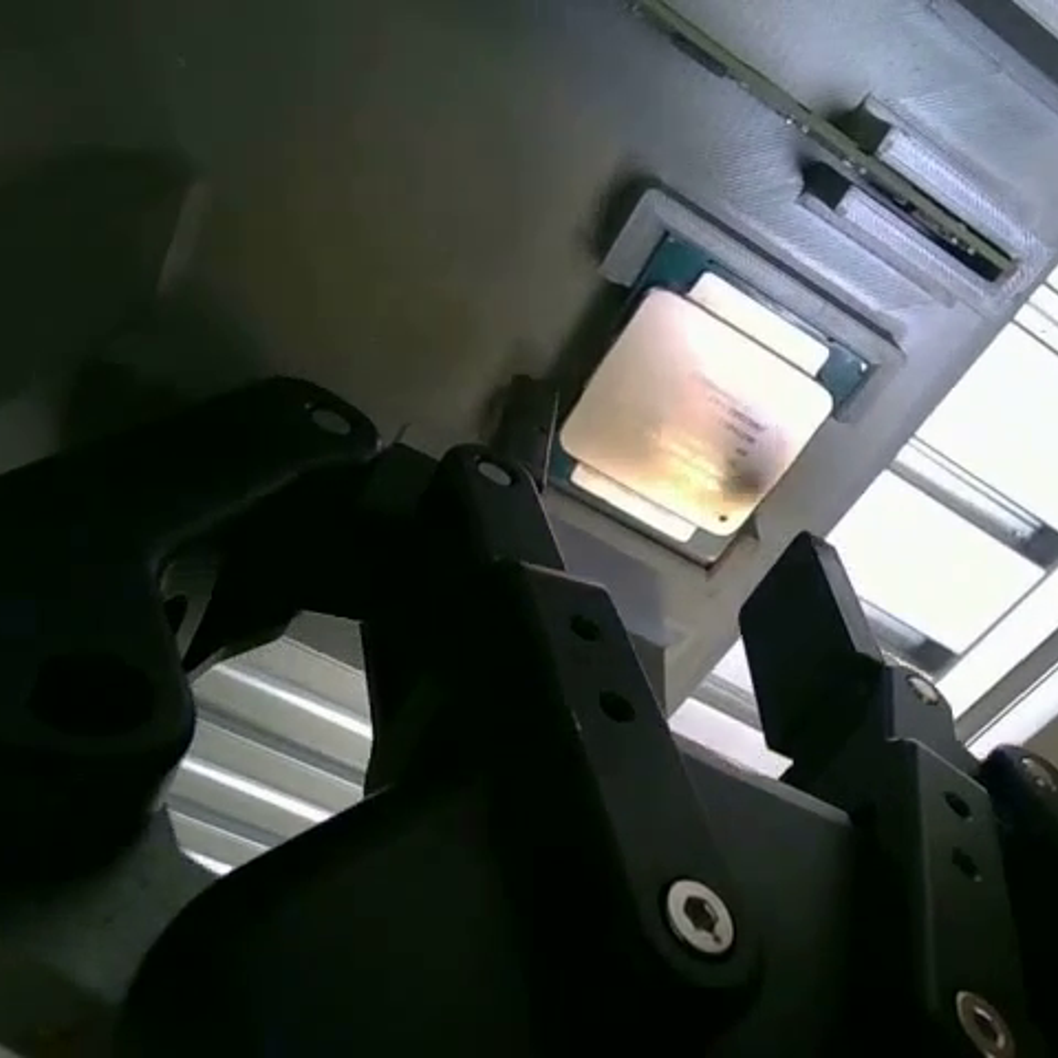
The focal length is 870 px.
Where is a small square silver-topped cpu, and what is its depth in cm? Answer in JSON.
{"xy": [691, 417], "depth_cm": 16.5}
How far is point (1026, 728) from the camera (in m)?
0.234
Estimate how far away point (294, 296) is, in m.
0.167
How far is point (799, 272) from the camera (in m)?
0.164
